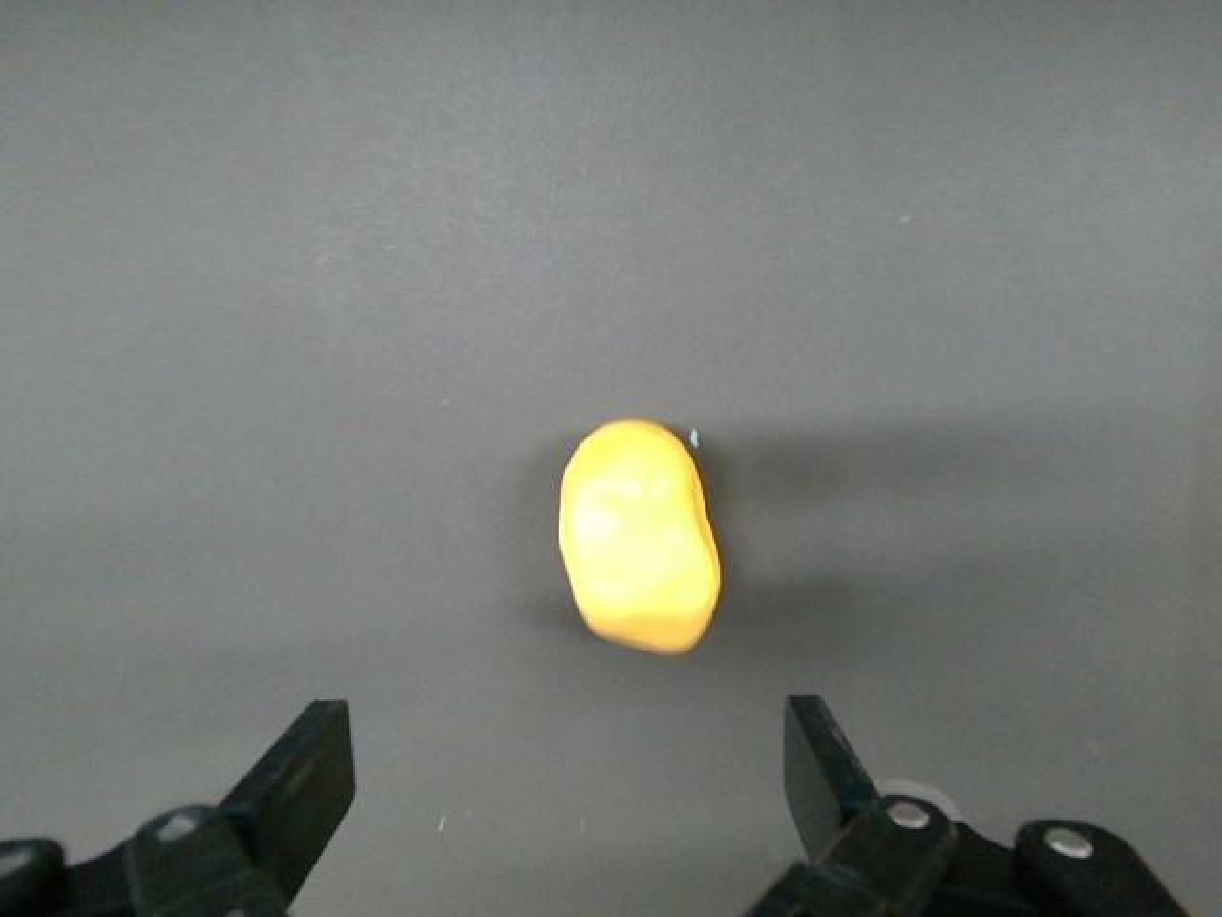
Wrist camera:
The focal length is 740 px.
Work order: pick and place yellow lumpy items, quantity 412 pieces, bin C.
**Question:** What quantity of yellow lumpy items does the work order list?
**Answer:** The work order lists 412 pieces.

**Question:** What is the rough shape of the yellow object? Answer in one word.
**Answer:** Oval

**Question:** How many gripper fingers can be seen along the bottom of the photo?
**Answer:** Two gripper fingers can be seen.

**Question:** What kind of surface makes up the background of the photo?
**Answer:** It is a plain, smooth grey surface.

**Question:** Looking at the picture, what's the actual width of the potato seen at [640, 535]? (in m)
**Answer:** 0.058m.

